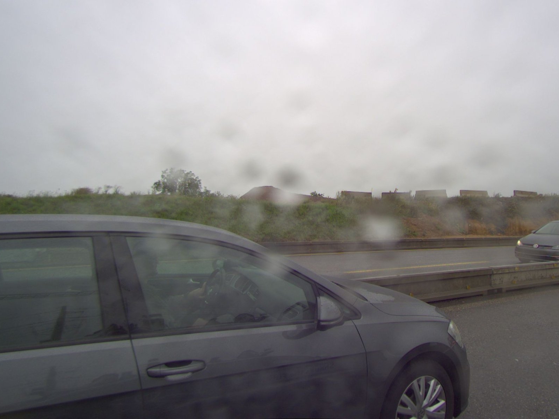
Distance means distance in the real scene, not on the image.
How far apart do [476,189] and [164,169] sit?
172ft

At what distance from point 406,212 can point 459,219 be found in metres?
8.64

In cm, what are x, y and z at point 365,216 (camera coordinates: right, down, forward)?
(622, 50, 2436)

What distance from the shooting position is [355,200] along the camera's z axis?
91.4 feet

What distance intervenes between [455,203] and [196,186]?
47.7 meters

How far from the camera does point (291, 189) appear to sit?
133ft

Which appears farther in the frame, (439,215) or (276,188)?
(276,188)

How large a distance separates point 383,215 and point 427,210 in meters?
6.01

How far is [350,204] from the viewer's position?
26.0 meters

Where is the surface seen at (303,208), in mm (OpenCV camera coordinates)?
(1652, -58, 23569)

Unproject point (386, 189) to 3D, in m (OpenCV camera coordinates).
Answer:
(9.68, -1.78, 30.41)

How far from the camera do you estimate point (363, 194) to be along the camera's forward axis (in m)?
33.2

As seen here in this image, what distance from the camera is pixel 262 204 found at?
75.2 feet

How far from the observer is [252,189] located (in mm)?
39098

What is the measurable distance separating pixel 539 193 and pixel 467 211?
1059 cm

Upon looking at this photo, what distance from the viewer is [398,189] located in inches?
1374

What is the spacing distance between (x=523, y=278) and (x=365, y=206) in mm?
19447

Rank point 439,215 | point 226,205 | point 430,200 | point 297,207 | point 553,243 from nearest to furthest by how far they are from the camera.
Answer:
point 553,243 < point 226,205 < point 297,207 < point 439,215 < point 430,200

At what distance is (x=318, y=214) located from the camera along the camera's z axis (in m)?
23.4

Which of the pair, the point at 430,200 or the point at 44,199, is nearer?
the point at 44,199

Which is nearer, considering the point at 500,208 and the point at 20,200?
the point at 20,200

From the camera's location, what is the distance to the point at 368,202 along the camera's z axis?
1064 inches

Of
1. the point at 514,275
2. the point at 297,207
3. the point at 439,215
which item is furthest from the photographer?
the point at 439,215
